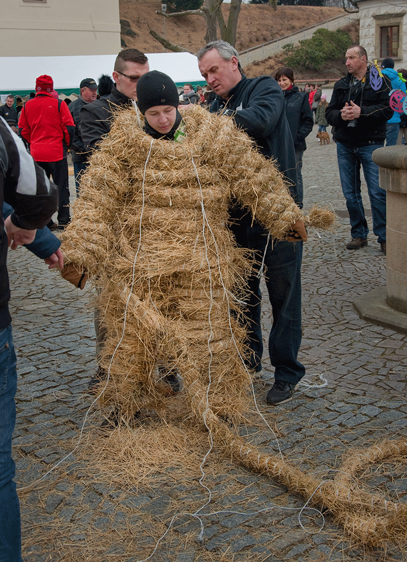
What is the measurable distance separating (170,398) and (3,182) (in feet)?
6.48

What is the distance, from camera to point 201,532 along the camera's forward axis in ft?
9.10

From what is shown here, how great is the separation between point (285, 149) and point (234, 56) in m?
0.70

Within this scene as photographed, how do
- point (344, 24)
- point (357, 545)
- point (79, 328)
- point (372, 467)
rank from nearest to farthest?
point (357, 545) < point (372, 467) < point (79, 328) < point (344, 24)

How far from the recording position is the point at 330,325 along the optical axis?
545cm

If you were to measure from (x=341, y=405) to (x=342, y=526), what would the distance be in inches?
48.9

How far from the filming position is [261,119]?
3.62 meters

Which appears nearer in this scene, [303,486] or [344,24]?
[303,486]

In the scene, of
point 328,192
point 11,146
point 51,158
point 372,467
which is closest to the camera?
point 11,146

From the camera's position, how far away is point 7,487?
227cm

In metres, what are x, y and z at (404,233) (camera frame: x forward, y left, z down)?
(5.25, -1.77, -0.42)

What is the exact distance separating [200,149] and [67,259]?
96cm

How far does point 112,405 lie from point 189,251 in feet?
3.60

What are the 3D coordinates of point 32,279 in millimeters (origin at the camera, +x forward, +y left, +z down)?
(7496, 2147, -18)

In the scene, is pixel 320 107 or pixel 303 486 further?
pixel 320 107

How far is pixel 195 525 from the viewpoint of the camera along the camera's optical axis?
284cm

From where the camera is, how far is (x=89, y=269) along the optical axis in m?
3.29

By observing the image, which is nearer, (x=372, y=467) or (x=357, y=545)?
(x=357, y=545)

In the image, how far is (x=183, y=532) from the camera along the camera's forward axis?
280 centimetres

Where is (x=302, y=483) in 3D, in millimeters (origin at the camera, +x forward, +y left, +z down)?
(3020, -498, 1021)

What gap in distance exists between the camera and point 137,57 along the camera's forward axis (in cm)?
423

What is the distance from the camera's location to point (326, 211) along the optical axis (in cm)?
370

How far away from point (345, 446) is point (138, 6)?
73457 mm
